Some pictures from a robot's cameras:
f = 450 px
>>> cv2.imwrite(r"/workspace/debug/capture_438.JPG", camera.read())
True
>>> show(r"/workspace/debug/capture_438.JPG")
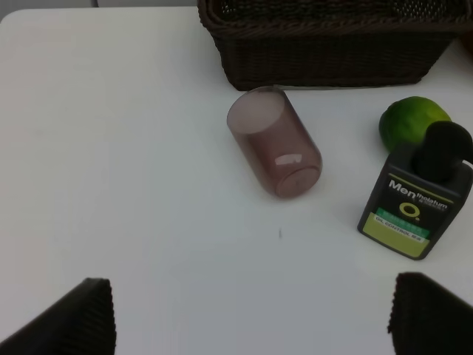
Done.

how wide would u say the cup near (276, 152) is approximately 55 millimeters
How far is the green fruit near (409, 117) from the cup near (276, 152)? approximately 144 millimeters
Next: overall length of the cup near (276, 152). approximately 113 millimeters
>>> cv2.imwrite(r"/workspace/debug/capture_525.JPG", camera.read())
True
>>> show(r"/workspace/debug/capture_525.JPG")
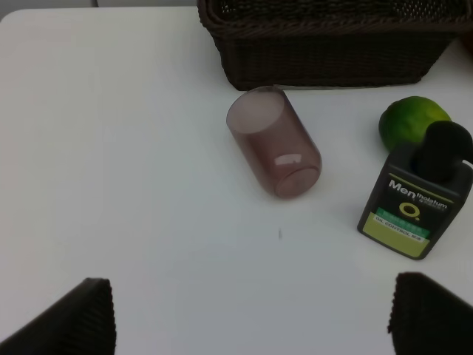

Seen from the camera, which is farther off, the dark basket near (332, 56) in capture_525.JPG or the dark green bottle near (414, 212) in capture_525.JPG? the dark basket
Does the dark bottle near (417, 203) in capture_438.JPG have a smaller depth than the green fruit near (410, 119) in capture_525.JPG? yes
